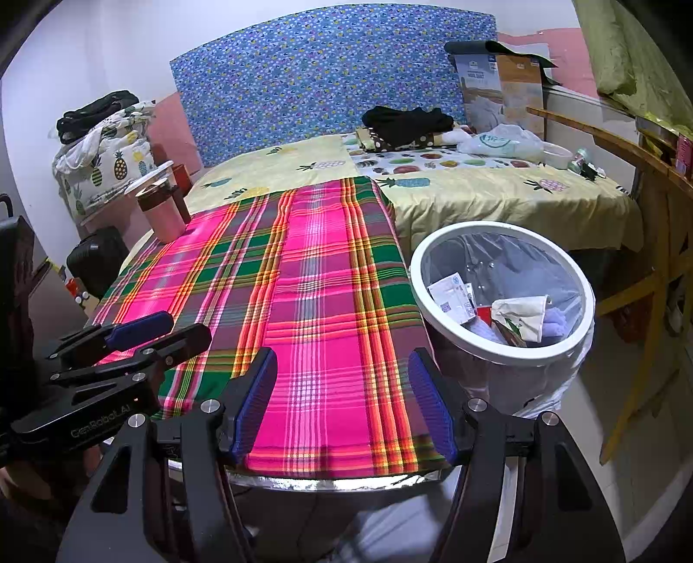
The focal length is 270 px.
> Quick one: the point at column 260, row 301 nearer the lens than the point at column 490, row 146?
Options: No | Yes
Yes
> Report the depth value at the point at column 382, row 156.
Options: 0.985 meters | 2.026 meters
0.985 meters
> When you look at this photo, can you tell me which of the two, the point at column 310, row 178 or the point at column 299, row 209, is positioned farther away from the camera that took it?
Options: the point at column 299, row 209 | the point at column 310, row 178
the point at column 310, row 178
> What is the depth value of the point at column 499, row 152?
Options: 0.823 meters | 3.263 meters | 1.638 meters | 6.499 meters
0.823 meters
> From where this photo was taken, how far away is the point at column 416, row 103?
Options: 1.193 meters | 2.979 meters | 0.755 meters | 1.885 meters
1.193 meters
> I want to know how far the point at column 416, row 103 is from the point at column 260, row 301.
Options: 2.277 meters | 1.473 meters
1.473 meters
